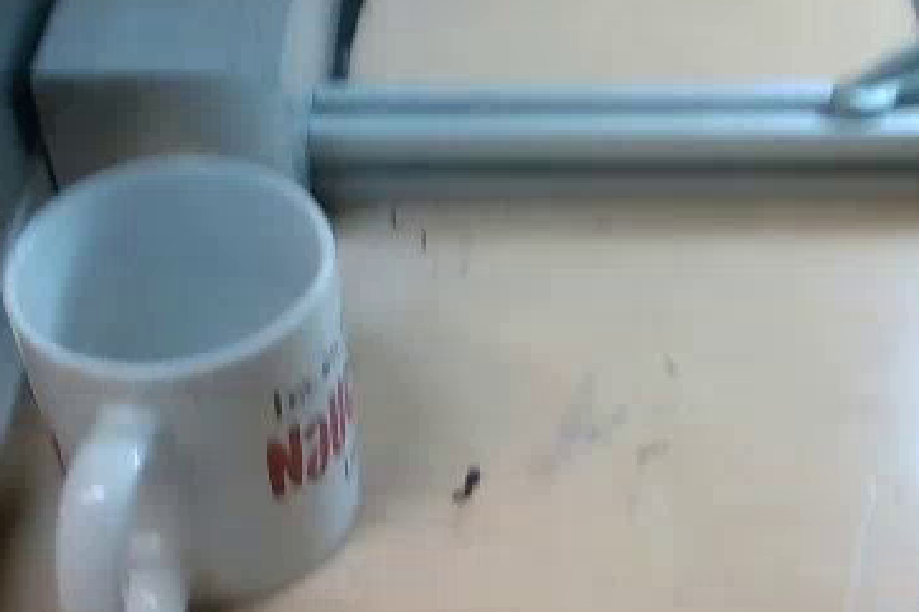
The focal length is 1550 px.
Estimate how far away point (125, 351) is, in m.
0.44
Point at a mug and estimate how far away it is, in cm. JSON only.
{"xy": [171, 285], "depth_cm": 43.3}
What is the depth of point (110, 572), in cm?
35.5
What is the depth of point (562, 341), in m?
0.50
